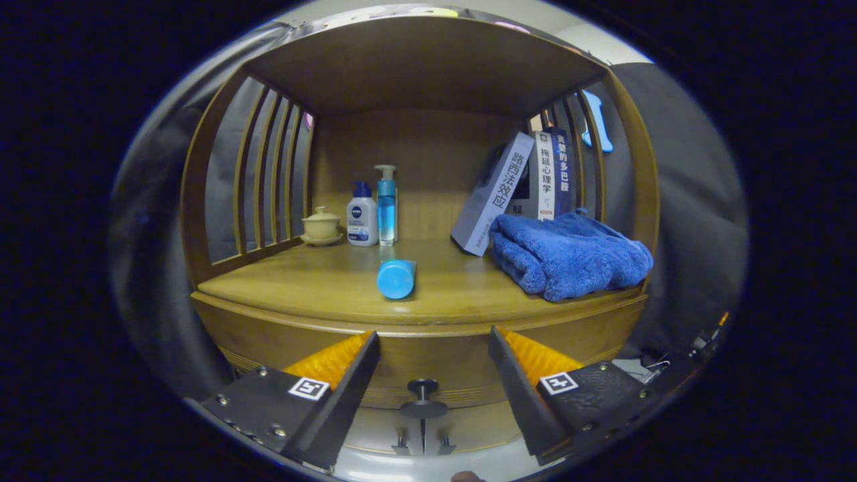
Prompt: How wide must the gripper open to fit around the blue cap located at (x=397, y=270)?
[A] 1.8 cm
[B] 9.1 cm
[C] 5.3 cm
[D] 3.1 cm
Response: D

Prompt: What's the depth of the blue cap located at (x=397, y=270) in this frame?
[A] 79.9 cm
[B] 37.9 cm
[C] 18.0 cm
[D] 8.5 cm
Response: C

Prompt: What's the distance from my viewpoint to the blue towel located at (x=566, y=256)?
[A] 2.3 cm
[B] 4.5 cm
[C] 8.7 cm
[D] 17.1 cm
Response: D

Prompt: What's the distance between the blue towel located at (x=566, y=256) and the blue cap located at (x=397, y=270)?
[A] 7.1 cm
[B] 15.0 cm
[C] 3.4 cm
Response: B

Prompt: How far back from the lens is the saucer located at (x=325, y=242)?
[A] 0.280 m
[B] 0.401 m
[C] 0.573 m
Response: B

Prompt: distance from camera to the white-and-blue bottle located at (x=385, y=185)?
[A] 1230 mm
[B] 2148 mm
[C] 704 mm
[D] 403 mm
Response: D

